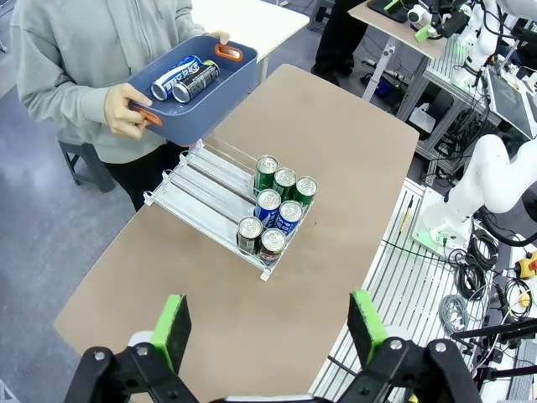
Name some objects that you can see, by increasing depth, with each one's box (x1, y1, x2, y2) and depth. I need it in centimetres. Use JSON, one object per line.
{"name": "blue soda can", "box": [151, 55, 202, 101], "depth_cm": 59.6}
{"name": "black soda can", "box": [172, 60, 220, 103], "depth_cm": 60.5}
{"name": "black soda can", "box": [259, 228, 287, 265], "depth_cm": 62.3}
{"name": "black soda can", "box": [237, 217, 263, 255], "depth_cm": 63.0}
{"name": "blue soda can", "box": [275, 201, 303, 237], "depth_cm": 64.1}
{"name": "blue soda can", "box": [254, 189, 281, 228], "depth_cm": 64.6}
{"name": "green soda can", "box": [294, 176, 318, 208], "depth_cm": 67.7}
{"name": "green soda can", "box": [273, 168, 296, 202], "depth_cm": 68.0}
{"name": "green soda can", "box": [254, 155, 278, 195], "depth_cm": 69.3}
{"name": "white can rack", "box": [144, 136, 314, 280], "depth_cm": 80.0}
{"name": "black stool", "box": [57, 129, 115, 192], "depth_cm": 139.2}

